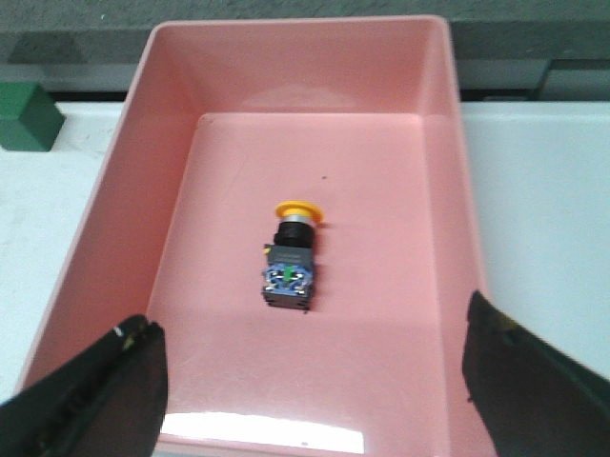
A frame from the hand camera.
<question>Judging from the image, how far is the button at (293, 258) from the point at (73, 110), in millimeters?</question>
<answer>308 millimeters</answer>
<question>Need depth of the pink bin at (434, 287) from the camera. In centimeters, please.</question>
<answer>35.3 centimeters</answer>
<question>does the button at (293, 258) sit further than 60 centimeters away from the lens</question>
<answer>No</answer>
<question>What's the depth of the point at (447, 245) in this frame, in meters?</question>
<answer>0.324 meters</answer>
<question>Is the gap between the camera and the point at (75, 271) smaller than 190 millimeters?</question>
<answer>No</answer>
